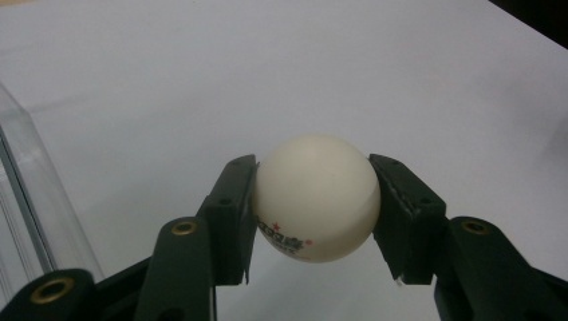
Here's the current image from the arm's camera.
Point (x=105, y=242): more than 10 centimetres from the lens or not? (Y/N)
Y
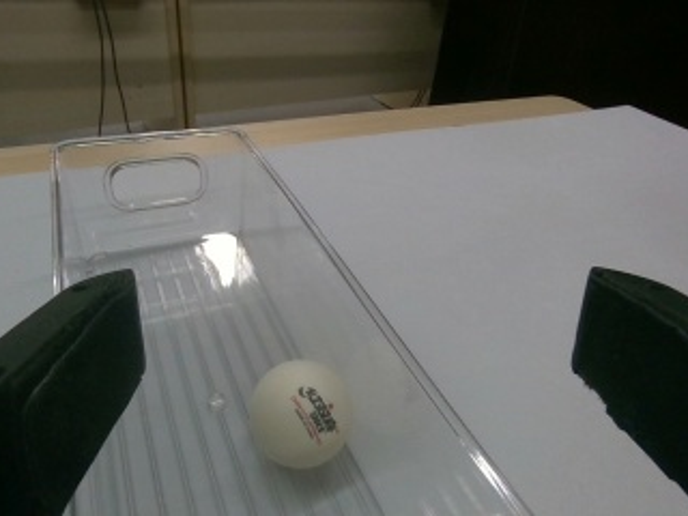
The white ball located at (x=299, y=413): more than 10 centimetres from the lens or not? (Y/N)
Y
